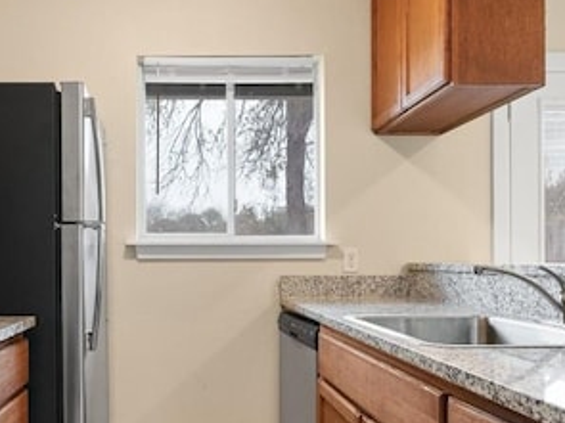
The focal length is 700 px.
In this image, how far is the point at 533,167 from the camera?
335 cm

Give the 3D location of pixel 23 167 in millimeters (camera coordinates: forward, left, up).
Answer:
(2129, 815, 141)

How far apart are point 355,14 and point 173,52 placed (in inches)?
33.1

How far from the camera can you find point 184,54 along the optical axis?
3178 mm

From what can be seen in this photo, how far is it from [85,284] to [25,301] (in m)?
0.20

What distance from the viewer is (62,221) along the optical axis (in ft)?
7.03

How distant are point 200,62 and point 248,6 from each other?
1.07 feet

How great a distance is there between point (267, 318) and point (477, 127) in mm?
1286

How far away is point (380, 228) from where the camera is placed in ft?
10.7

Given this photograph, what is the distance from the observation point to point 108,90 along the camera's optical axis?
3.11 m

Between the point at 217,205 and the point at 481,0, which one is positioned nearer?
the point at 481,0

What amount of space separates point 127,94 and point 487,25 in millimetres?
1524

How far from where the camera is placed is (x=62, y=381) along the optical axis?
83.2 inches

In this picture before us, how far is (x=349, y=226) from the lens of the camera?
3.25 metres

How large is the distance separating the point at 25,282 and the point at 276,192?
1.48m

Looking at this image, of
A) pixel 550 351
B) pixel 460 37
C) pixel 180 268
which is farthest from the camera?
pixel 180 268

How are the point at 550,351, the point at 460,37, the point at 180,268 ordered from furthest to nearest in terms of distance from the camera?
1. the point at 180,268
2. the point at 460,37
3. the point at 550,351

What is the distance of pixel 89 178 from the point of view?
2.27 metres

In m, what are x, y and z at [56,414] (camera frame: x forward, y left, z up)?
(2.10, 0.71, -0.64)

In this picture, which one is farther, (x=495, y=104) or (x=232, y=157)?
(x=232, y=157)

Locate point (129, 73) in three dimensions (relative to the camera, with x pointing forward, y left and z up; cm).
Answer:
(313, 69, 62)

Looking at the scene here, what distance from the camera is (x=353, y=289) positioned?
322 centimetres
